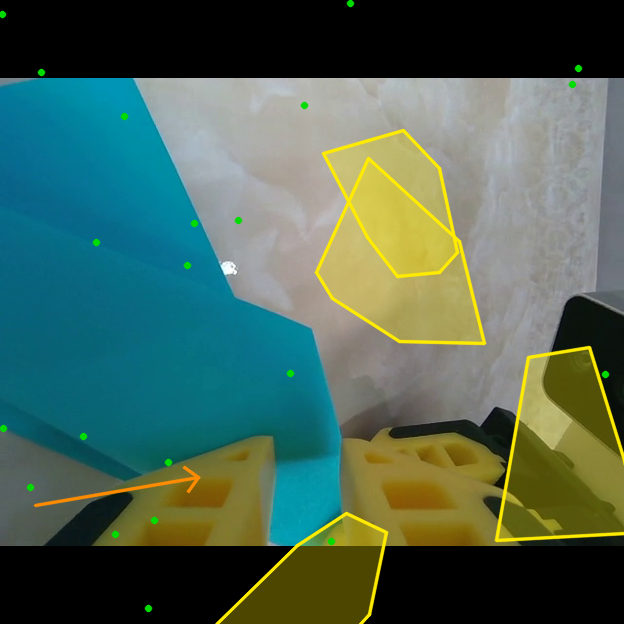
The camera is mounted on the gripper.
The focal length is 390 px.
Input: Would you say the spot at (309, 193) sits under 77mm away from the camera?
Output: no
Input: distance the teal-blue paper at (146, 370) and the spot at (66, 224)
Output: 33mm
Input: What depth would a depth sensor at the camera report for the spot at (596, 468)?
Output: 131mm
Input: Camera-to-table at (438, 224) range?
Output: 181mm
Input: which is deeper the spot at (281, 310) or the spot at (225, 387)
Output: the spot at (281, 310)
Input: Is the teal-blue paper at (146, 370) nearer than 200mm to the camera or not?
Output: yes
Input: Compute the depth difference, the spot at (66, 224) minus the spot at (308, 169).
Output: -46mm
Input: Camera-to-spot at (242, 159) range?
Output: 105mm
